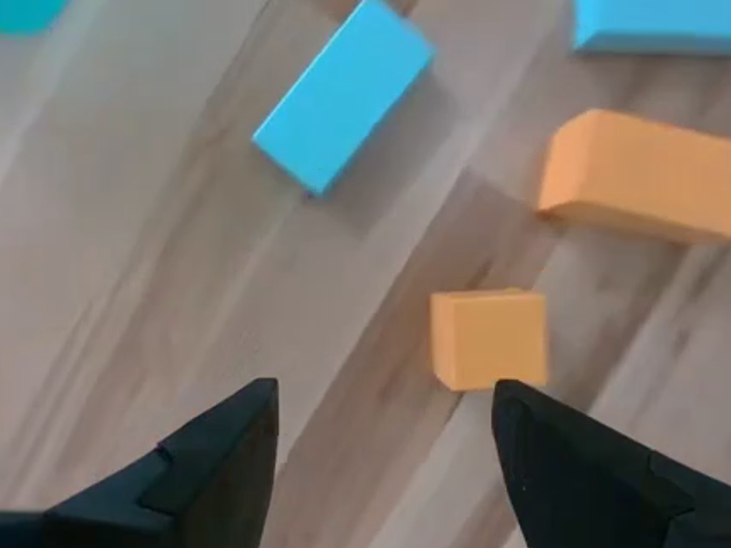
1. If I want a cropped picture showing the teal block near (373, 58) without the orange cube near (487, 322), should I cut from the right or left side?
right
2. In this frame rotated by 180 degrees, is the teal block near (373, 58) to the right or left of the orange cube near (487, 322)?
right
